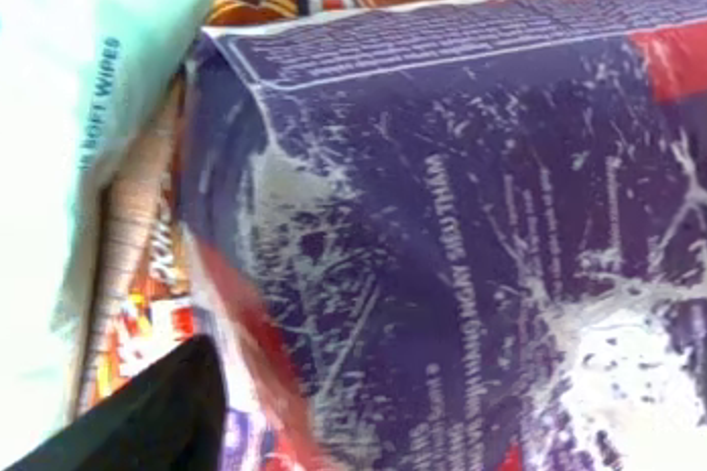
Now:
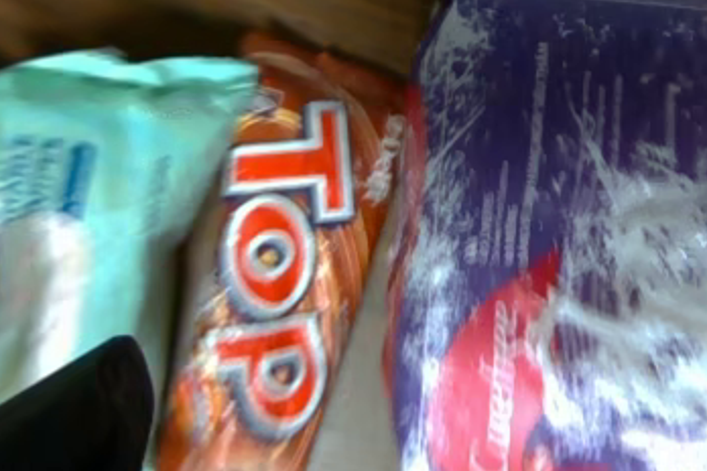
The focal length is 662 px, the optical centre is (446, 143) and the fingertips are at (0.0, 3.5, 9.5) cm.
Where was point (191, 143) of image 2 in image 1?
[152, 22]
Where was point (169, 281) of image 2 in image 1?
[92, 233]
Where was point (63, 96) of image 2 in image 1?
out of view
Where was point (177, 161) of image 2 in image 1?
[131, 47]
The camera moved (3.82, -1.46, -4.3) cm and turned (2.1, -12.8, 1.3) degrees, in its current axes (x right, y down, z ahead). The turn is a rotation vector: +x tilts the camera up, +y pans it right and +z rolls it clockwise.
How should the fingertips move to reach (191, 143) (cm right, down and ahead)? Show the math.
Same point in image 1: (152, 22)
Lens distortion: small
With the camera's turn undone = (152, 22) rotated by (-2.1, 12.8, -1.3) degrees = (315, 59)
Parallax in x = 315 - 191 = 124 px
Pixels from centre = 315 - 446 = -131 px
Depth = (focal length × move right - pixels from centre × move ahead) / parallax = (662 × 3.82 - (-131) × (-4.3)) / 124 = (2528.84 - 563.3) / 124 = 1965.54 / 124 = 15.9 cm
Right of the camera = (x - centre x) × depth / focal length = (191 - 446) × 15.9 / 662 = -6.1 cm
Down from the camera = (y - centre y) × depth / focal length = (143 - 143) × 15.9 / 662 = 0.0 cm
Offset = (right, down, depth) - fingertips = (-6.1, 0.0, 15.9) - (0.0, 3.5, 9.5) = (-6.1, -3.5, 6.4) cm
Would closing now pinch that exact spot? no
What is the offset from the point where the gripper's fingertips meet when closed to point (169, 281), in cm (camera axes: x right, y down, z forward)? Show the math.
Same point in image 1: (92, 233)
Lens distortion: small
With the camera's turn undone = (92, 233) rotated by (-2.1, 12.8, -1.3) degrees = (265, 255)
Parallax in x = 265 - 169 = 96 px
Pixels from centre = 265 - 446 = -181 px
Depth = (focal length × move right - pixels from centre × move ahead) / parallax = (662 × 3.82 - (-181) × (-4.3)) / 96 = (2528.84 - 778.3) / 96 = 1750.54 / 96 = 18.2 cm
Right of the camera = (x - centre x) × depth / focal length = (169 - 446) × 18.2 / 662 = -7.6 cm
Down from the camera = (y - centre y) × depth / focal length = (281 - 143) × 18.2 / 662 = 3.8 cm
Offset = (right, down, depth) - fingertips = (-7.6, 3.8, 18.2) - (0.0, 3.5, 9.5) = (-7.6, 0.3, 8.7) cm
Would closing now pinch that exact spot? no
